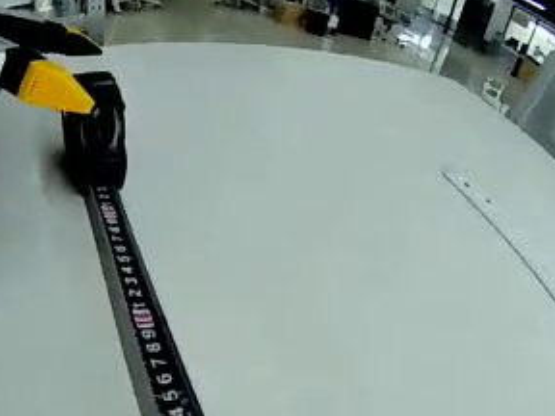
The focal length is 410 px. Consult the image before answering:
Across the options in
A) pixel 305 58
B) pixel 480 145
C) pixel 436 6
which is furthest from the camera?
pixel 436 6

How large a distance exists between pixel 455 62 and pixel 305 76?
5364 millimetres

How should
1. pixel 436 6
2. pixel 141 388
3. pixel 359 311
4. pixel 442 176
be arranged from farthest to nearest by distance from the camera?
pixel 436 6
pixel 442 176
pixel 359 311
pixel 141 388

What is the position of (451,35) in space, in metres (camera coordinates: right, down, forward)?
(2.631, -2.622, 5.274)

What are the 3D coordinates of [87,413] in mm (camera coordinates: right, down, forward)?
(-93, 101, 168)

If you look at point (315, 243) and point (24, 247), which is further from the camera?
point (315, 243)

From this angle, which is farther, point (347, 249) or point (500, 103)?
point (500, 103)

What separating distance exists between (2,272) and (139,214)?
11.0cm

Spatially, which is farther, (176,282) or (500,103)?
(500,103)

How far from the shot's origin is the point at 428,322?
0.289 metres

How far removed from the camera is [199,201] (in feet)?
1.062

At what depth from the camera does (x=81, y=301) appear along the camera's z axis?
22.1 centimetres

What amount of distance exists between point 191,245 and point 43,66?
0.162 m

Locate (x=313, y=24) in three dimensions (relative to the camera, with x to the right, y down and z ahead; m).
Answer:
(0.501, -2.157, 4.444)

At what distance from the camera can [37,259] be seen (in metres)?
0.237

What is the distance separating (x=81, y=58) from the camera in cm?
54.7

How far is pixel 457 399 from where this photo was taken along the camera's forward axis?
240 mm

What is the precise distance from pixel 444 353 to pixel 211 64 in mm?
514

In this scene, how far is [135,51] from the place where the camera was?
603 millimetres

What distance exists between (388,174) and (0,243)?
0.388 meters

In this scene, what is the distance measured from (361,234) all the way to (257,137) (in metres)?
0.158

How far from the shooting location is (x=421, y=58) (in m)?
4.825

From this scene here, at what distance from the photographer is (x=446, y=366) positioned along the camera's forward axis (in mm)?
260
